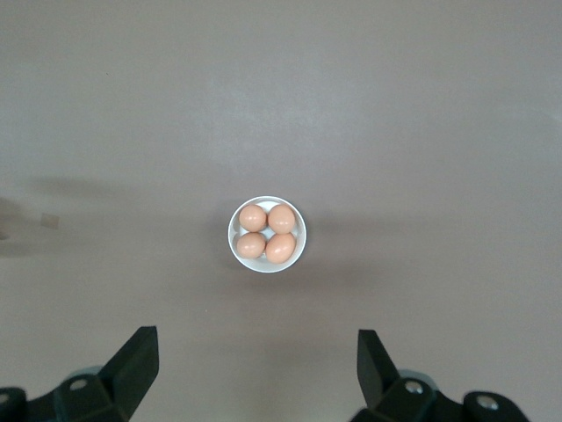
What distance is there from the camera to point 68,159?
1.814 feet

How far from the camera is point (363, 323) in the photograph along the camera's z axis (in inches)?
23.20

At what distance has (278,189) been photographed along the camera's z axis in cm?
55.6

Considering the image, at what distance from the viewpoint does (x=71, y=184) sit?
559mm

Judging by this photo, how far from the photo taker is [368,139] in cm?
54.2

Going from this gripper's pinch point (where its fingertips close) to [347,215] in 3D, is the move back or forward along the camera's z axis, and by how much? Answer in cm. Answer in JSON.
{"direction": "forward", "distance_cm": 39.8}

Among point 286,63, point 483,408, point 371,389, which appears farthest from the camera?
point 286,63

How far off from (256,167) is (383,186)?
20.8 cm

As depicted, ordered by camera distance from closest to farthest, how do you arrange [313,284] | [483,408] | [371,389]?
[483,408] < [371,389] < [313,284]

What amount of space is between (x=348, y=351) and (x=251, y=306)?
0.188 metres

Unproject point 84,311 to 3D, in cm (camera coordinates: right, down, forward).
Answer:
(-34.9, 17.4, 59.2)

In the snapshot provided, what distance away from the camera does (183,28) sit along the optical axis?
0.521 metres

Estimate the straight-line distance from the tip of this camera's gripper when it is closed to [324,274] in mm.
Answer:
424

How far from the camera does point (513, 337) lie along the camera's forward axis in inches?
23.19

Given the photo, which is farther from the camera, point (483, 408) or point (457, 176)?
point (457, 176)

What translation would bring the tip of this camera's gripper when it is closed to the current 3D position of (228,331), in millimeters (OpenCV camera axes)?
(-85, 148, 430)

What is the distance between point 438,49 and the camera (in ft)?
1.708

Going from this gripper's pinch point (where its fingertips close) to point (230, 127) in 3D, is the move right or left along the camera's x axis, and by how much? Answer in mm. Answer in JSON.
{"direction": "left", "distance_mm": 73}

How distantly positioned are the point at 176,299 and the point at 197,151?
10.06 inches

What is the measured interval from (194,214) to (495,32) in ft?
1.807

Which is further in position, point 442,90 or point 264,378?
point 264,378

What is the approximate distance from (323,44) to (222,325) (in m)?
0.492

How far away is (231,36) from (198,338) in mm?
503

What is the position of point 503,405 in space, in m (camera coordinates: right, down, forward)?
(0.061, 0.053, 0.093)

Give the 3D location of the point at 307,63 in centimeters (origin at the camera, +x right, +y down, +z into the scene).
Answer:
(3.8, -23.1, 52.6)

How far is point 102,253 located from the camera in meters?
0.576

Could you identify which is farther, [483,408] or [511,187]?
[511,187]
